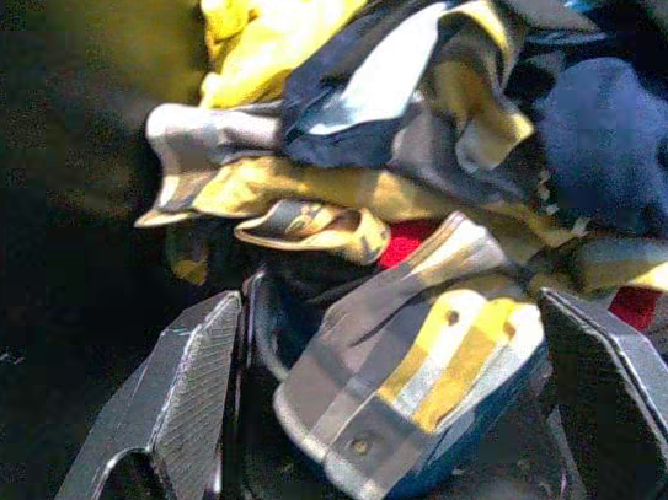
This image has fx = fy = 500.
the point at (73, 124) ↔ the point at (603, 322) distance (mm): 260
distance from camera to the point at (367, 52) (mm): 269
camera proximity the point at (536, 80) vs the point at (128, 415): point at (128, 415)
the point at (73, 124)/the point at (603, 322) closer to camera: point at (603, 322)
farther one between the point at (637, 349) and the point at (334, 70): point at (334, 70)
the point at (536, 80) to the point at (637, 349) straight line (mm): 210
